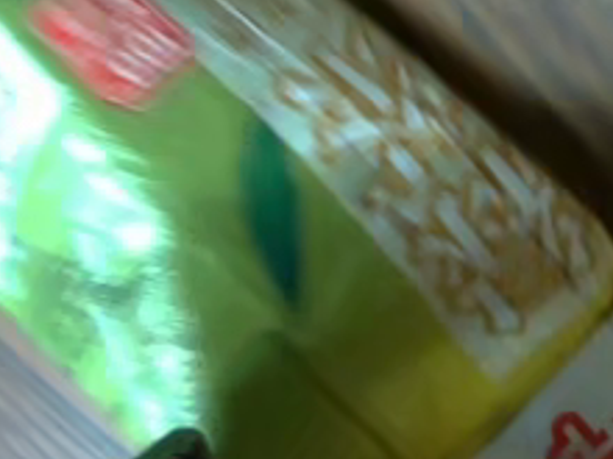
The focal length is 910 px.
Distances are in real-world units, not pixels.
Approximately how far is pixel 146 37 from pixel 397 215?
0.036 m

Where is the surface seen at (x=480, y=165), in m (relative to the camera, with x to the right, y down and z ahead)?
(0.023, -0.008, 0.114)

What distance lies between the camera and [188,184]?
0.345 ft

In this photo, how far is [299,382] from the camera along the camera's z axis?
4.09 inches

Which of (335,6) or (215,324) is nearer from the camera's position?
(215,324)

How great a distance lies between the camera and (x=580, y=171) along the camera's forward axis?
12.5cm

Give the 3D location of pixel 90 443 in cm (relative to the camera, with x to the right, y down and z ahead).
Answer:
(-5.0, 5.0, 23.1)

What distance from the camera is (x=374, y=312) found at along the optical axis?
10.4 centimetres

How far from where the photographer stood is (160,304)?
107mm

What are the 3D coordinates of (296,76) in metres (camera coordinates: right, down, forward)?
(-0.001, -0.019, 0.113)

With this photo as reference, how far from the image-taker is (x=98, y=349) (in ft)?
0.373

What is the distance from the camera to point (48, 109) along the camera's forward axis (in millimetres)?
107

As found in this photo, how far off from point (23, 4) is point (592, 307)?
77 mm

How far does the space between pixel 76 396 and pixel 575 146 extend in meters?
0.145

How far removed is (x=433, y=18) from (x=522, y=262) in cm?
3.9

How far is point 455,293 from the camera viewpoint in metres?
0.106

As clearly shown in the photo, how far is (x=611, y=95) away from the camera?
4.61 inches

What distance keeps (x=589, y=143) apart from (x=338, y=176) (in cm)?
3.9
